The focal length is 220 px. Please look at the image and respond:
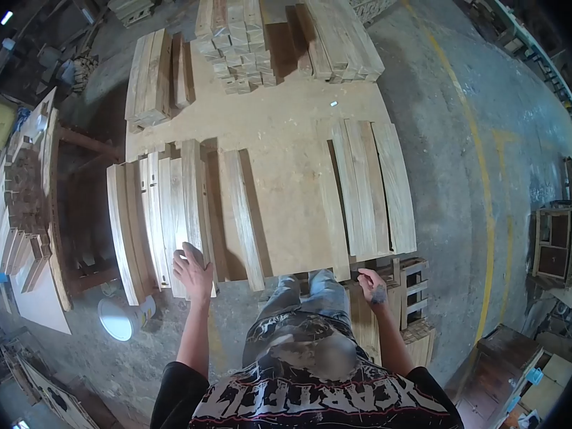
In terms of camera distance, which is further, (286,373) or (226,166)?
(226,166)

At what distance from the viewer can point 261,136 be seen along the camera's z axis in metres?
0.703

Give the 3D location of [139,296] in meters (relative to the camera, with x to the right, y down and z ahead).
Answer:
(-0.450, 0.252, 0.534)

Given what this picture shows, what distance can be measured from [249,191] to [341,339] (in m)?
0.519

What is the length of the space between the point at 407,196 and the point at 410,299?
1211mm

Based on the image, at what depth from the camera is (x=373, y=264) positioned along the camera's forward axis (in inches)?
52.79

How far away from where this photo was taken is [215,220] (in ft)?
2.293

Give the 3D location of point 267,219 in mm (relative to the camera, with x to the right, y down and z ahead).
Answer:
(-58, 16, 701)

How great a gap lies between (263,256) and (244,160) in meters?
0.317

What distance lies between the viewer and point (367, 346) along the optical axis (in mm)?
1160

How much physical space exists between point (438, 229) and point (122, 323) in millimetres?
2265

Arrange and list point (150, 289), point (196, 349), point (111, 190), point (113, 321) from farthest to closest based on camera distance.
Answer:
point (113, 321) → point (150, 289) → point (111, 190) → point (196, 349)

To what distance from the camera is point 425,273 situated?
1269 millimetres

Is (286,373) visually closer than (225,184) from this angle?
Yes

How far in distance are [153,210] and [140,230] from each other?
0.275ft

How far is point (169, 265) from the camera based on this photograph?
60.7 cm

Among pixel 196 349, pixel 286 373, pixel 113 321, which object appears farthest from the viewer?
pixel 113 321

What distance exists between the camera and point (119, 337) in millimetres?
963

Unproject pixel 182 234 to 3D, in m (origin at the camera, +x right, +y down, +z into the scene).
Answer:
(-0.311, 0.060, 0.611)

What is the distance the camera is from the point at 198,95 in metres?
0.698

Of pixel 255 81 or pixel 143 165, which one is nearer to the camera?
pixel 143 165

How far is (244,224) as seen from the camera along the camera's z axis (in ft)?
2.158

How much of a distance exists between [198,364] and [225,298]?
1.035 meters
